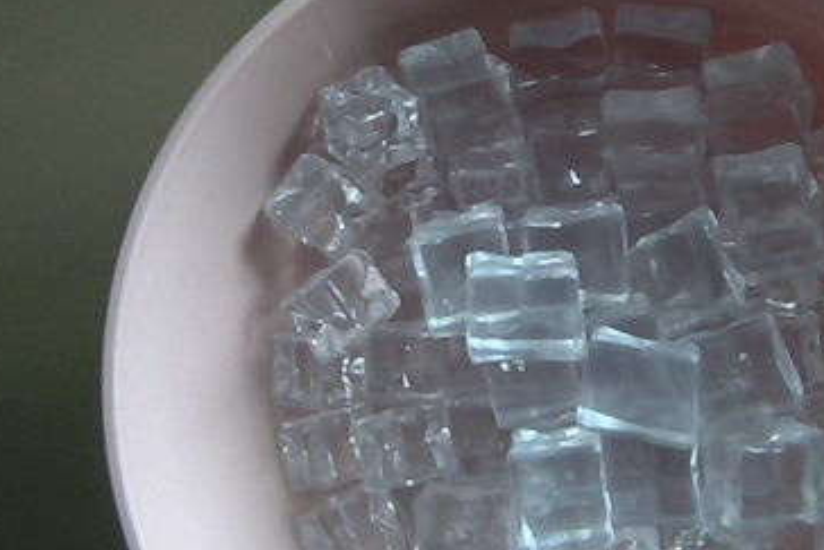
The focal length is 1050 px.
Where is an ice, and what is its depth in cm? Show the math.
Location: (637, 388)
Opposite edges: (582, 376), (696, 397)
Span in the image = sqrt((696 - 582)^2 + (397 - 376)^2) = 116 px
Actual span ≈ 2.7 cm
Depth = focal length * actual span / span in the image = 1050 * 2.7 / 116 = 24.4 cm
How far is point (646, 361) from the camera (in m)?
0.243
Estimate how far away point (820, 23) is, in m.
0.227
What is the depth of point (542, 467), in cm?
24.9
